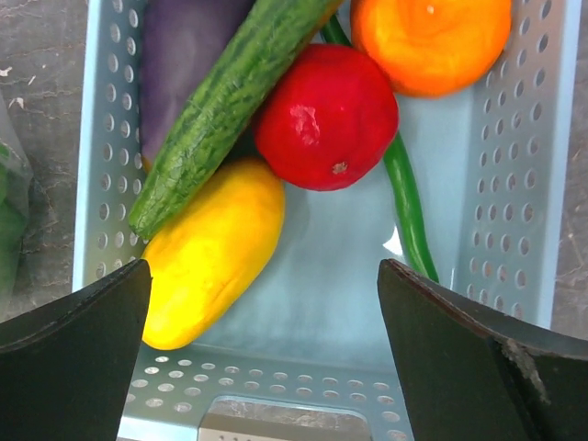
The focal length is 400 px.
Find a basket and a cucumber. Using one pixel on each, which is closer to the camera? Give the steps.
Basket: pixel (295, 351), depth ≈ 25.7 cm
Cucumber: pixel (282, 23), depth ≈ 16.8 cm
Depths: 16.8 < 25.7
Closer: cucumber
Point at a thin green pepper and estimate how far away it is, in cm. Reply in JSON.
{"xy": [403, 195], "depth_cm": 23.3}
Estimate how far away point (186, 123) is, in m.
0.179
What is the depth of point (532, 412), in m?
0.064
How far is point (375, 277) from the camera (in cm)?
25.0
